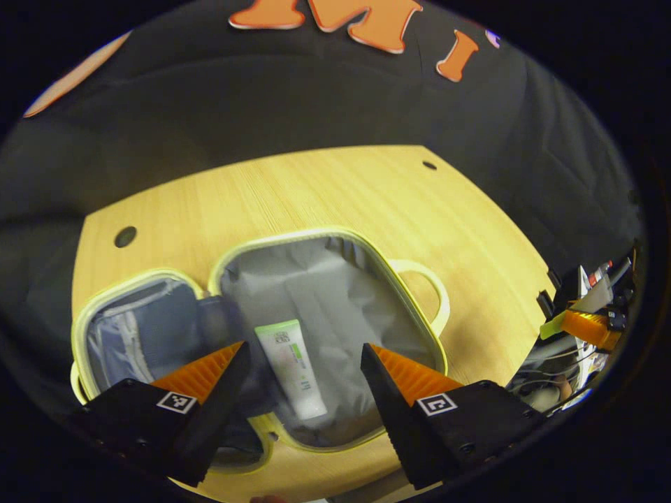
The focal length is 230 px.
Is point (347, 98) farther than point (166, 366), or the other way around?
point (347, 98)

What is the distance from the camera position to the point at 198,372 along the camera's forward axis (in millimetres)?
90

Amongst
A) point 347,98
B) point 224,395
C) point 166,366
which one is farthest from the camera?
point 347,98

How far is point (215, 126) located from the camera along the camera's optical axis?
0.309 m

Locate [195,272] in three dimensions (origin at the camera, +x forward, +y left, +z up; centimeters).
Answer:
(27.5, 20.1, -3.4)

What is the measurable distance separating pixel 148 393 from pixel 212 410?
1.25 inches

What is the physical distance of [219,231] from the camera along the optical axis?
330mm

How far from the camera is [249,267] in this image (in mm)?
266

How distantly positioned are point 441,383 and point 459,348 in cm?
28.0

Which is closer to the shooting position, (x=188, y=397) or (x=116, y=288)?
(x=188, y=397)

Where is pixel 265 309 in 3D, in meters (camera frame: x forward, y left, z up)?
(0.257, 0.085, -0.082)

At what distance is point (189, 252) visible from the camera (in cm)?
29.3

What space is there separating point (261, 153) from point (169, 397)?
1.635ft

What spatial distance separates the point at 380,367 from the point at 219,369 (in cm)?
9.7

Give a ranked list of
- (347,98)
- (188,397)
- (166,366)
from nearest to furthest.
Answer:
1. (188,397)
2. (166,366)
3. (347,98)

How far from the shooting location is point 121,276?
0.750 feet

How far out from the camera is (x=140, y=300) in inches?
7.85

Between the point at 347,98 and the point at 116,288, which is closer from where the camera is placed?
the point at 116,288

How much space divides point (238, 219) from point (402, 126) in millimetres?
554

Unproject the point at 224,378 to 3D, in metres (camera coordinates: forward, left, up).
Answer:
(0.094, 0.060, -0.082)

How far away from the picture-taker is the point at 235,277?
25.9cm

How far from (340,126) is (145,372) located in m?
0.645

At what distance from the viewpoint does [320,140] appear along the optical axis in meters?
0.477
